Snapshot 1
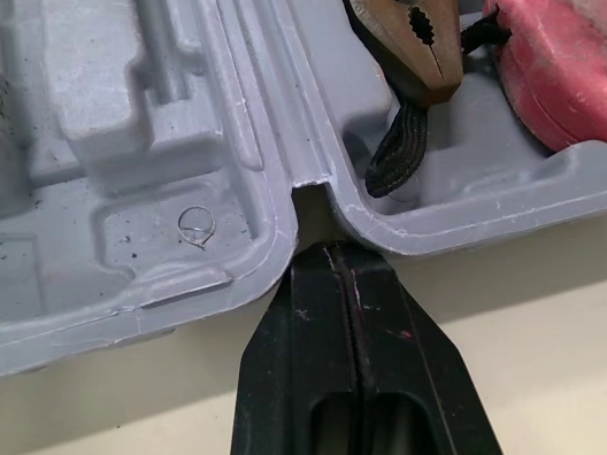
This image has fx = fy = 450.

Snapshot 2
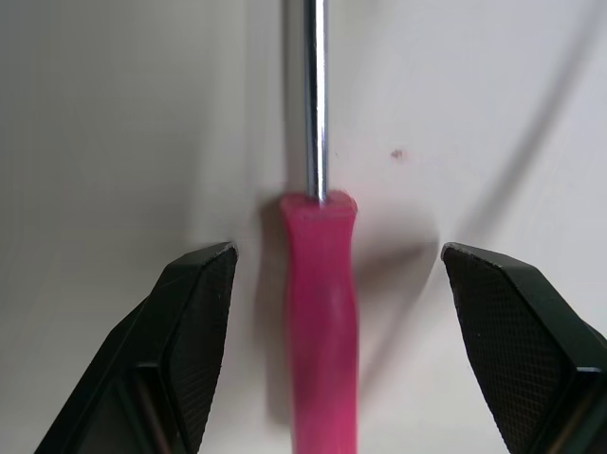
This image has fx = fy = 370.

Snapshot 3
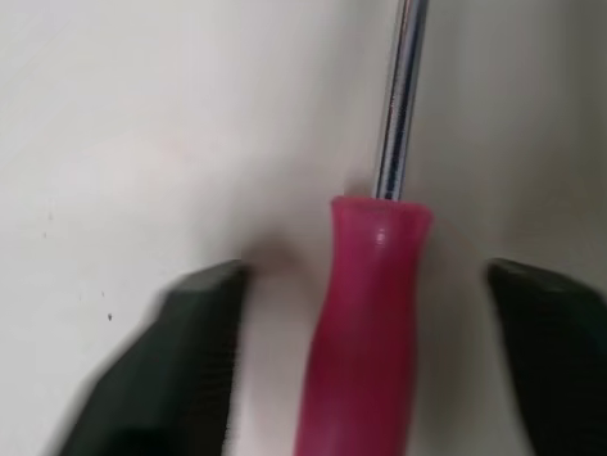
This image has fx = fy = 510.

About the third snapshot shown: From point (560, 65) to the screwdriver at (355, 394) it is 8 centimetres.
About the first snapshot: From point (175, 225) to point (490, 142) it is 7 centimetres.
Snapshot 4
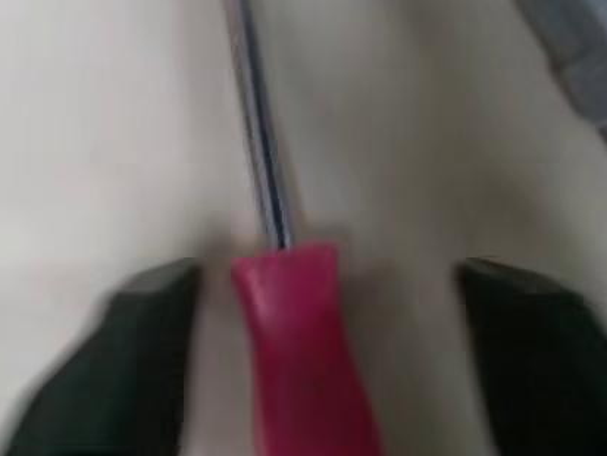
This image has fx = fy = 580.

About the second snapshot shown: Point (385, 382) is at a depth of 11 centimetres.
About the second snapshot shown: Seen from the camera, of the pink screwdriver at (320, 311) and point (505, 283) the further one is the pink screwdriver at (320, 311).
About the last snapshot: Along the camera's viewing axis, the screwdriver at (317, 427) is 9 centimetres out.
